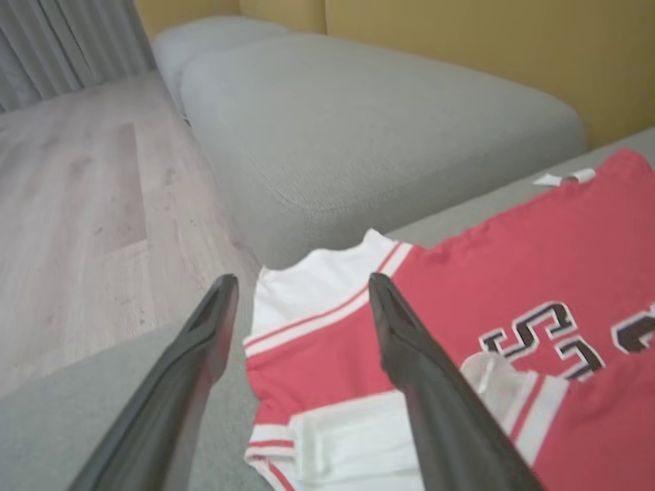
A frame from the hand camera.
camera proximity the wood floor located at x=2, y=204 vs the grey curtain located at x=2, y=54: the wood floor
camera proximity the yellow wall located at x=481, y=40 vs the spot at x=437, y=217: the spot at x=437, y=217
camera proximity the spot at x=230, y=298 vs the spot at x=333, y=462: the spot at x=230, y=298
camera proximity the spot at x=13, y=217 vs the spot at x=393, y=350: the spot at x=393, y=350
